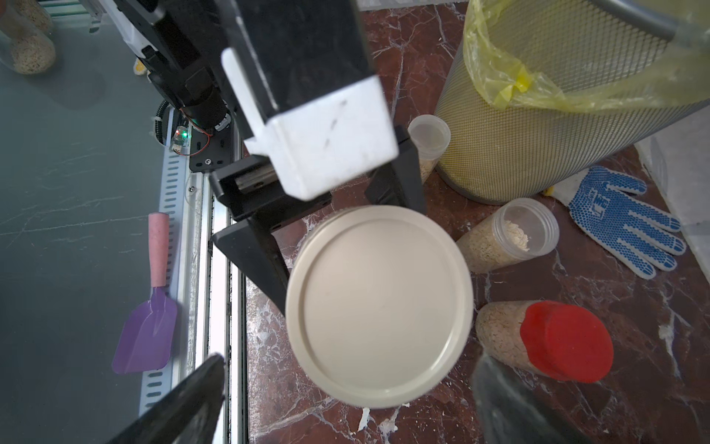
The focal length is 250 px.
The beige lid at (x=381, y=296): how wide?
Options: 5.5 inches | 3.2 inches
3.2 inches
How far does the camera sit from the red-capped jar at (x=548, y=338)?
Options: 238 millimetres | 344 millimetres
238 millimetres
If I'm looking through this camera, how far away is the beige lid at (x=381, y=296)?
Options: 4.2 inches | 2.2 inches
4.2 inches
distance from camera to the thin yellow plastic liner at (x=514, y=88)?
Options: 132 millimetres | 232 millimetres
232 millimetres
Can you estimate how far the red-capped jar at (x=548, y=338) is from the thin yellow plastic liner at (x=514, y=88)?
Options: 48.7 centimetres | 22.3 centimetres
22.3 centimetres
